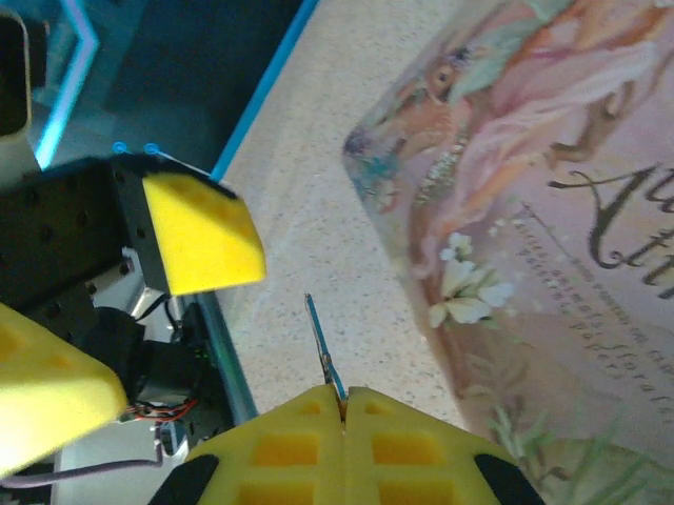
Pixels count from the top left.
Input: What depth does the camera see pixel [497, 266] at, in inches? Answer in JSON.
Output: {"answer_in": 5.6}
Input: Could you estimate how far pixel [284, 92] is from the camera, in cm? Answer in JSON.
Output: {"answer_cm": 53.3}
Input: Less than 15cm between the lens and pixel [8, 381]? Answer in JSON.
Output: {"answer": true}
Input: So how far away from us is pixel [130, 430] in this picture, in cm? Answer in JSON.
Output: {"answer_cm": 58.3}
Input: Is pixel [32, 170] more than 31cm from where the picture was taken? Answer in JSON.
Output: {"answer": false}
